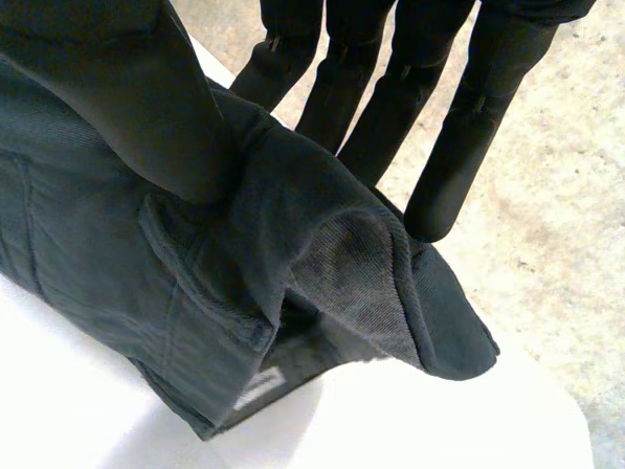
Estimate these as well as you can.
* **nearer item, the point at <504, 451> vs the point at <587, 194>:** point at <504, 451>
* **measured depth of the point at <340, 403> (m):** 0.392
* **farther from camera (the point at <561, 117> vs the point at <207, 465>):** point at <561, 117>
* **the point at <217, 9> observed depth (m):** 0.828
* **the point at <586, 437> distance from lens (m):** 0.662
